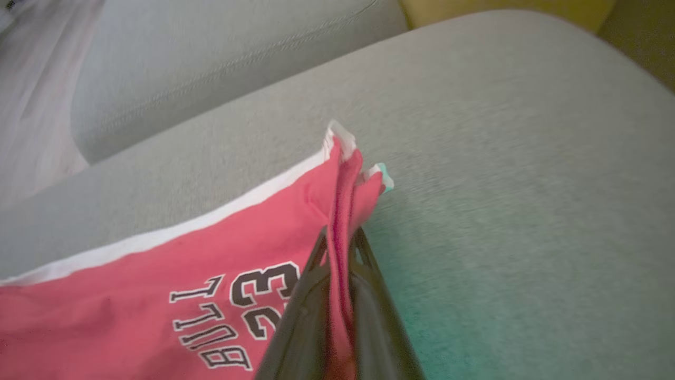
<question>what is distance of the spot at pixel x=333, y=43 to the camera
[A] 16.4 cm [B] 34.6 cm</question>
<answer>B</answer>
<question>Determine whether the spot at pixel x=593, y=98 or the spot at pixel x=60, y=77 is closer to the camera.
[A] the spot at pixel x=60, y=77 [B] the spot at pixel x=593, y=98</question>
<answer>B</answer>
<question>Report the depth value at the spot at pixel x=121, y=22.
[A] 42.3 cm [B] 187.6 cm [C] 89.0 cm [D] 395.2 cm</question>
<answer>A</answer>
